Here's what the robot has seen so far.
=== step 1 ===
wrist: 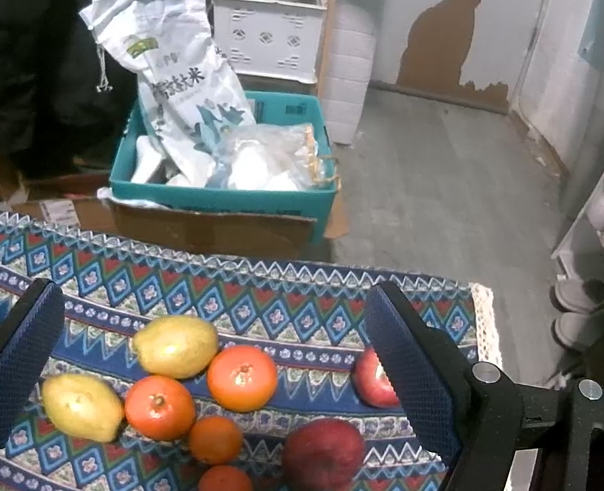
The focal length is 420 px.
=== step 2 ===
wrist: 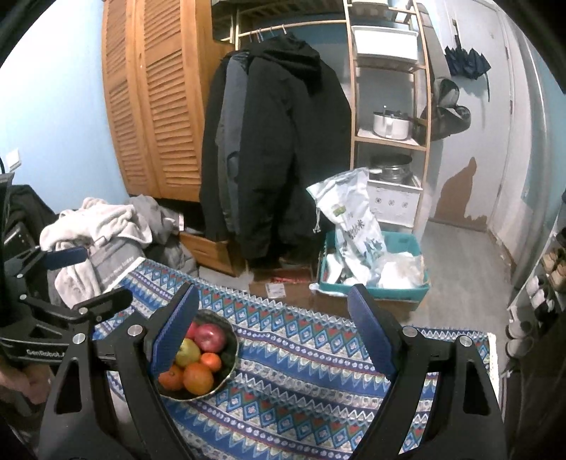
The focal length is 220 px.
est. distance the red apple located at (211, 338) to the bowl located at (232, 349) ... 0.05 m
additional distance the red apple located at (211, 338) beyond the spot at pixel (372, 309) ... 0.32 m
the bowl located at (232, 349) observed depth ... 0.40 m
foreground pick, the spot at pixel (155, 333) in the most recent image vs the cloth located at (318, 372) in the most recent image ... The spot at pixel (155, 333) in the most recent image
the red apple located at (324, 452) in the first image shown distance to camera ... 0.33 m
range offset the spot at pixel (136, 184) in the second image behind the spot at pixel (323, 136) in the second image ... 0.42 m
